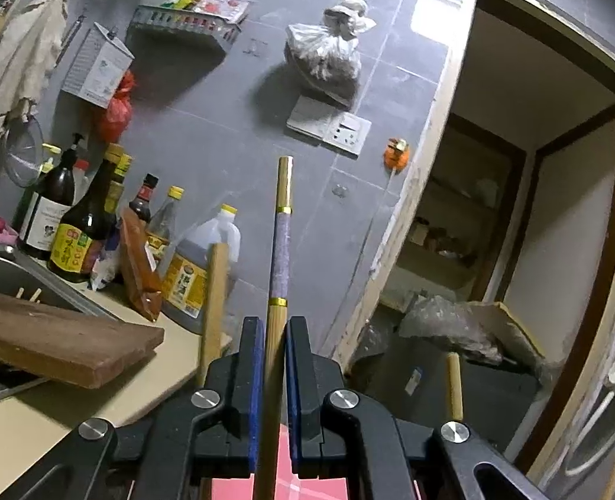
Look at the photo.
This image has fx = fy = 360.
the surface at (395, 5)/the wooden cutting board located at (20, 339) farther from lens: the surface at (395, 5)
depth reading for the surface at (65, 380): 22.8 centimeters
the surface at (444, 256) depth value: 202.7 centimeters
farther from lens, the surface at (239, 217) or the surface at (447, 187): the surface at (447, 187)
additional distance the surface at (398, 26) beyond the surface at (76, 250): 21.1 centimeters
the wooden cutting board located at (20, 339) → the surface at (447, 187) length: 215.1 centimeters
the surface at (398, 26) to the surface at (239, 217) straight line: 62.2 centimeters
